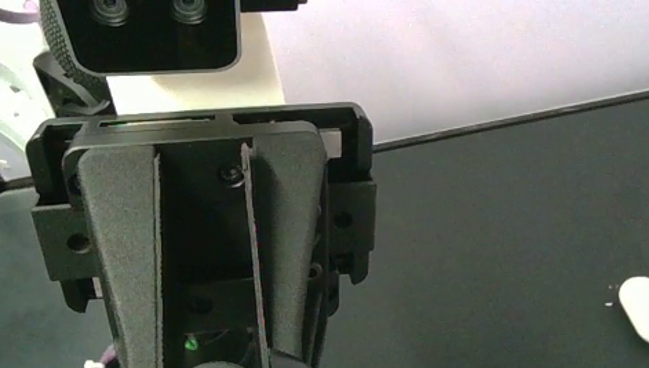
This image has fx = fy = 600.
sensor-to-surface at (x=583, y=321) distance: 0.516m
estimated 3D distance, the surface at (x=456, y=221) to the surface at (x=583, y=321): 0.162m
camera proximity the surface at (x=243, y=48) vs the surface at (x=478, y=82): the surface at (x=243, y=48)
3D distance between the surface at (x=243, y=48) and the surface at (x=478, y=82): 0.622m
